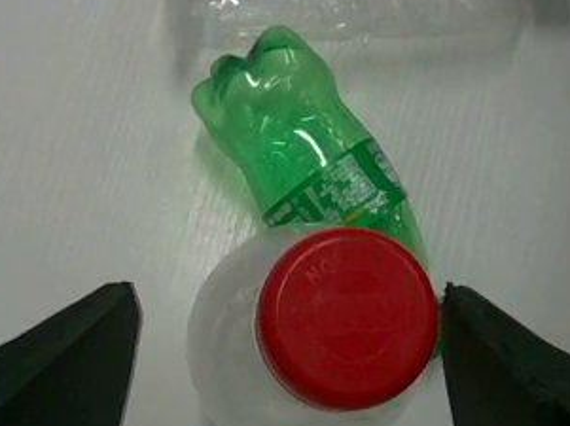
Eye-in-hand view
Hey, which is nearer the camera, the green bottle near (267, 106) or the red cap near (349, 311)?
the red cap
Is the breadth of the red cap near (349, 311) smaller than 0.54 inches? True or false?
false
